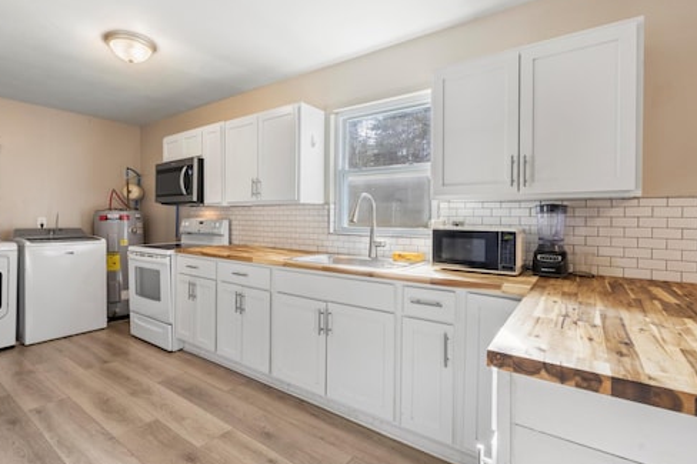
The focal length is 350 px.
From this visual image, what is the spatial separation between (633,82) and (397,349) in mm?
1644

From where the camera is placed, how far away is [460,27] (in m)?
2.31

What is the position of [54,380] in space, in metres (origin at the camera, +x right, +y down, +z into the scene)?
(-2.18, 1.09, 2.46)

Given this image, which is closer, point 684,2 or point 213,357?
point 684,2

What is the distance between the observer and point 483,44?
2241 millimetres

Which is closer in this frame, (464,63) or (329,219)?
(464,63)

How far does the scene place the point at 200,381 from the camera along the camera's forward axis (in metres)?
2.52

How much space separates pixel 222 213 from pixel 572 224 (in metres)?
3.17

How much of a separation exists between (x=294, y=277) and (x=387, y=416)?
3.12 feet

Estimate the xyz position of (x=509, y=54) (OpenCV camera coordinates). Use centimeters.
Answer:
(82, -93, 187)

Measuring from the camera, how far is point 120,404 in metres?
2.17

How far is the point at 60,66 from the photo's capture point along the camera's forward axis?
8.95 feet

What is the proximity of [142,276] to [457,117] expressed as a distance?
10.4ft

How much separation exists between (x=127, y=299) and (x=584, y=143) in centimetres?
460

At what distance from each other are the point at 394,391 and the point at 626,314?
3.72ft

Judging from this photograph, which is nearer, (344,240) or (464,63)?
(464,63)

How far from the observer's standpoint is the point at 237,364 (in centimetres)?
267

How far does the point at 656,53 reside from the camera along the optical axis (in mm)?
1837

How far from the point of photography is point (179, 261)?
303 cm

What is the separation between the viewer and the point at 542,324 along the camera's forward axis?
107cm

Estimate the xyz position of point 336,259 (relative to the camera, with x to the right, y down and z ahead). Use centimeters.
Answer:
(-11, 20, 269)
